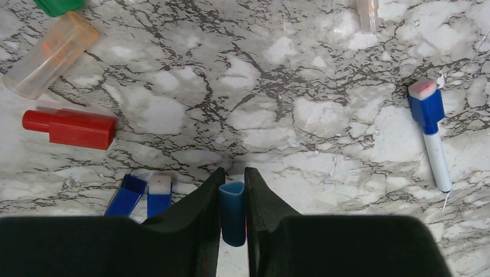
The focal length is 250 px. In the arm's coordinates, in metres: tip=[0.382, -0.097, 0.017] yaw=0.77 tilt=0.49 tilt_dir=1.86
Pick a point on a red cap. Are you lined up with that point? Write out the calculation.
Red cap: at (72, 127)
Going straight down, the gripper lands at: (233, 169)
Offset right in the image ≈ -0.074 m
Offset up in the image ≈ 0.040 m
Image right, in the arm's axes = (cos(yaw), sin(yaw)) = (cos(0.77), sin(0.77)) = (0.718, 0.696)
Image up, in the arm's axes = (-sin(yaw), cos(yaw)) = (-0.696, 0.718)
Move = offset right × image right + offset up × image up = -0.074 × (0.718, 0.696) + 0.040 × (-0.696, 0.718) = (-0.081, -0.023) m
Goal = tip + move = (0.382, -0.097) + (-0.081, -0.023) = (0.301, -0.120) m
Distance to move = √((-0.081)² + (-0.023)²) = 0.084 m
Lined up (within 0.02 m)? 0.084 ≥ 0.02, so no
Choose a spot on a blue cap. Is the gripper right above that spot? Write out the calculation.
Blue cap: at (232, 210)
Going straight down, the gripper lands at: (233, 169)
Offset right in the image ≈ -0.009 m
Offset up in the image ≈ 0.008 m, ignoring height (the point only appears below the landing spot because of the viewpoint)
Image right, in the arm's axes = (cos(yaw), sin(yaw)) = (cos(0.77), sin(0.77)) = (0.718, 0.696)
Image up, in the arm's axes = (-sin(yaw), cos(yaw)) = (-0.696, 0.718)
Move = offset right × image right + offset up × image up = -0.009 × (0.718, 0.696) + 0.008 × (-0.696, 0.718) = (-0.012, -0.001) m
Goal = tip + move = (0.382, -0.097) + (-0.012, -0.001) = (0.370, -0.098) m
Distance to move = √((-0.012)² + (-0.001)²) = 0.012 m
Lined up (within 0.02 m)? 0.012 < 0.02, so yes
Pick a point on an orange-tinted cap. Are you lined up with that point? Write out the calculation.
Orange-tinted cap: at (49, 55)
Going straight down, the gripper lands at: (233, 169)
Offset right in the image ≈ -0.078 m
Offset up in the image ≈ 0.069 m
Image right, in the arm's axes = (cos(yaw), sin(yaw)) = (cos(0.77), sin(0.77)) = (0.718, 0.696)
Image up, in the arm's axes = (-sin(yaw), cos(yaw)) = (-0.696, 0.718)
Move = offset right × image right + offset up × image up = -0.078 × (0.718, 0.696) + 0.069 × (-0.696, 0.718) = (-0.104, -0.005) m
Goal = tip + move = (0.382, -0.097) + (-0.104, -0.005) = (0.278, -0.102) m
Distance to move = √((-0.104)² + (-0.005)²) = 0.104 m
Lined up (within 0.02 m)? 0.104 ≥ 0.02, so no
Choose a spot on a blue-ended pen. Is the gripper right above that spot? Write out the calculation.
Blue-ended pen: at (432, 135)
Going straight down, the gripper lands at: (233, 169)
Offset right in the image ≈ 0.133 m
Offset up in the image ≈ 0.014 m
Image right, in the arm's axes = (cos(yaw), sin(yaw)) = (cos(0.77), sin(0.77)) = (0.718, 0.696)
Image up, in the arm's axes = (-sin(yaw), cos(yaw)) = (-0.696, 0.718)
Move = offset right × image right + offset up × image up = 0.133 × (0.718, 0.696) + 0.014 × (-0.696, 0.718) = (0.086, 0.103) m
Goal = tip + move = (0.382, -0.097) + (0.086, 0.103) = (0.468, 0.006) m
Distance to move = √(0.086² + 0.103²) = 0.134 m
Lined up (within 0.02 m)? 0.134 ≥ 0.02, so no
